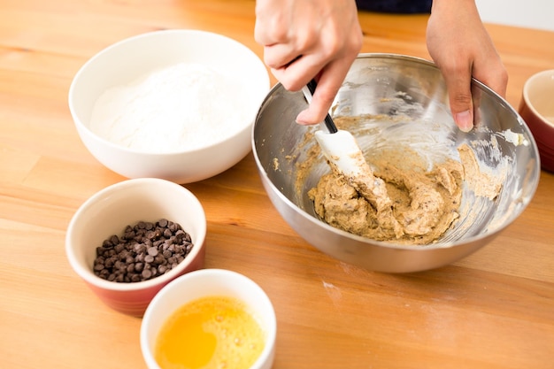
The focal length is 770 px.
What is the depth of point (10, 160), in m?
0.793
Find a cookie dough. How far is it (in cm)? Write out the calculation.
Pixel: (403, 199)
Endpoints: (315, 208), (460, 197)
Size in the image = √((460 - 315)² + (208 - 197)²) = 145 px
Physical size ≈ 13.8 cm
Distance from the camera = focal length × physical size / size in the image = 770 × 13.8 / 145 = 73.3 cm
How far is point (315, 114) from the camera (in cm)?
65.6
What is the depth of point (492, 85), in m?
0.732
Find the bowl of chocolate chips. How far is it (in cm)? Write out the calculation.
Pixel: (136, 240)
Endpoints: (80, 275), (198, 203)
Size in the image = √((198 - 80)² + (275 - 203)²) = 138 px
Physical size ≈ 12.3 cm
Distance from the camera = focal length × physical size / size in the image = 770 × 12.3 / 138 = 68.6 cm
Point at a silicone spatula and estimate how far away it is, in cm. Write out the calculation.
Pixel: (349, 158)
Endpoints: (302, 88), (385, 211)
Size in the image = √((385 - 302)² + (211 - 88)²) = 148 px
Physical size ≈ 13.8 cm
Distance from the camera = focal length × physical size / size in the image = 770 × 13.8 / 148 = 71.8 cm
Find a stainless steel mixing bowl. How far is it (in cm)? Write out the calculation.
Pixel: (411, 131)
Endpoints: (255, 147), (539, 168)
Size in the image = √((539 - 255)² + (168 - 147)²) = 285 px
Physical size ≈ 27.5 cm
Distance from the camera = focal length × physical size / size in the image = 770 × 27.5 / 285 = 74.3 cm
